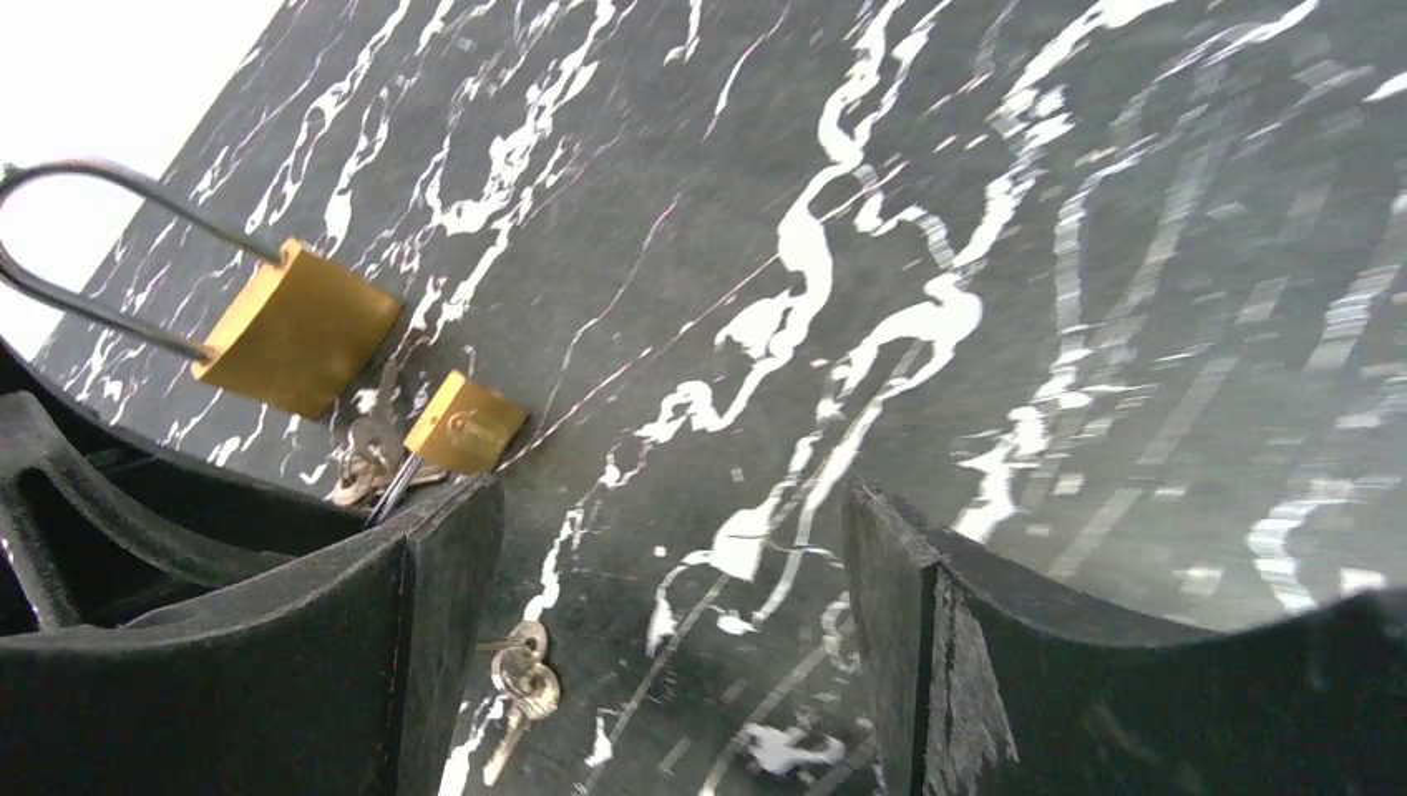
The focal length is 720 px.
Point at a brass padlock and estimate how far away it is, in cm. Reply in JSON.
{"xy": [467, 427], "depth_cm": 20.9}
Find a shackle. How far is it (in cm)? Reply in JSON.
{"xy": [90, 307], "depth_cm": 20.9}
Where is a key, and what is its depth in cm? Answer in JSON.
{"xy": [535, 705], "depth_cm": 19.3}
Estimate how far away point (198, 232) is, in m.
0.364
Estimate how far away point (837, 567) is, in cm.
17.2
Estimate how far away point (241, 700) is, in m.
0.065
